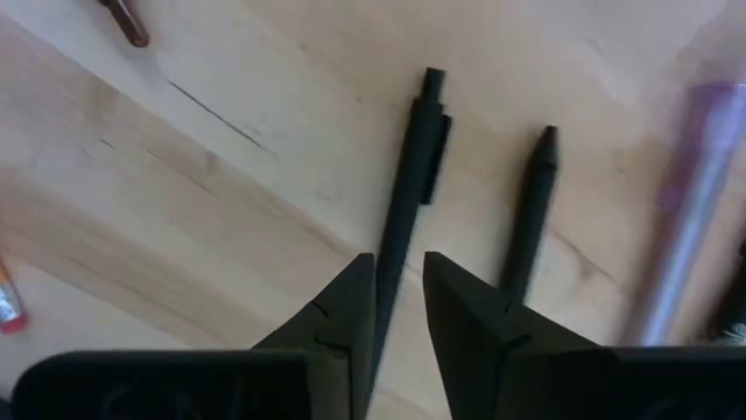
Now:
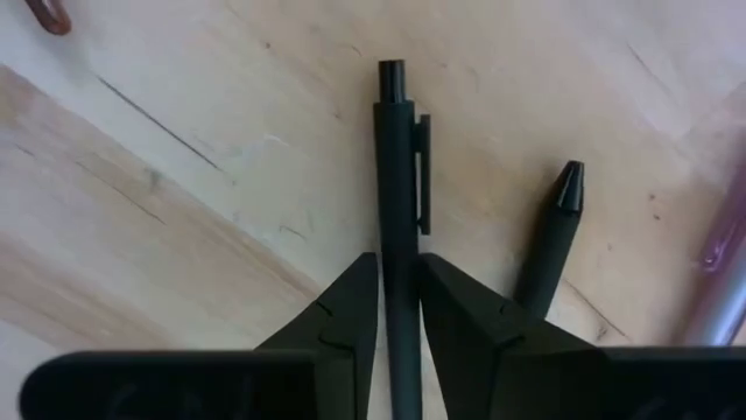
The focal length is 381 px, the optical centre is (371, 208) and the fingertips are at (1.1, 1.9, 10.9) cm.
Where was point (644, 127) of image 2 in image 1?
[603, 96]
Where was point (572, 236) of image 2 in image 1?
[554, 189]
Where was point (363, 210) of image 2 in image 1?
[380, 177]
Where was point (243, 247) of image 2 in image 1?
[283, 214]
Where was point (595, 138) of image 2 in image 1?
[565, 107]
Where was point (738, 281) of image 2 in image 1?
[687, 219]
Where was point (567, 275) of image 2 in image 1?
[552, 223]
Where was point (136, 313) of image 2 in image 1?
[196, 277]
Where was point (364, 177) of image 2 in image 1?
[381, 149]
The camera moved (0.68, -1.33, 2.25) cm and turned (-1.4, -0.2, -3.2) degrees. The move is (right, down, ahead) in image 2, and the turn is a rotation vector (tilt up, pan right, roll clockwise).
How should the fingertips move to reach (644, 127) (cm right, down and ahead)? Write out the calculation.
Match in image 1: (603, 96)
Lens distortion: small
Without the rotation = (603, 96) rotated by (1.4, 0.2, 3.2) degrees = (613, 99)
Disparity in x = 613 - 644 = -31 px
Pixels from centre = 613 - 371 = 242 px
Depth = (focal length × move right - pixels from centre × move ahead) / disparity = (381 × 0.68 - 242 × 2.25) / (-31) = (259.08 - 544.5) / (-31) = -285.42 / (-31) = 9.2 cm
Right of the camera = (x - centre x) × depth / focal length = (644 - 371) × 9.2 / 381 = 6.6 cm
Down from the camera = (y - centre y) × depth / focal length = (127 - 208) × 9.2 / 381 = -2.0 cm
From the fingertips = (right, down, depth) - fingertips = (6.6, -2.0, 9.2) - (1.1, 1.9, 10.9) = (5.5, -3.9, -1.7) cm
Between the fingers? no
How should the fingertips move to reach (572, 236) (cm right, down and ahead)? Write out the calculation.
Match in image 1: (554, 189)
Lens distortion: small
Without the rotation = (554, 189) rotated by (1.4, 0.2, 3.2) degrees = (557, 190)
Disparity in y = 190 - 236 = -46 px
Pixels from centre = 190 - 208 = -18 px
Depth = (focal length × move down - pixels from centre × move ahead) / disparity = (381 × (-1.33) - (-18) × 2.25) / (-46) = (-506.73 - (-40.5)) / (-46) = -466.23 / (-46) = 10.1 cm
Right of the camera = (x - centre x) × depth / focal length = (572 - 371) × 10.1 / 381 = 5.3 cm
Down from the camera = (y - centre y) × depth / focal length = (236 - 208) × 10.1 / 381 = 0.7 cm
From the fingertips = (right, down, depth) - fingertips = (5.3, 0.7, 10.1) - (1.1, 1.9, 10.9) = (4.2, -1.2, -0.8) cm
Between the fingers? maybe
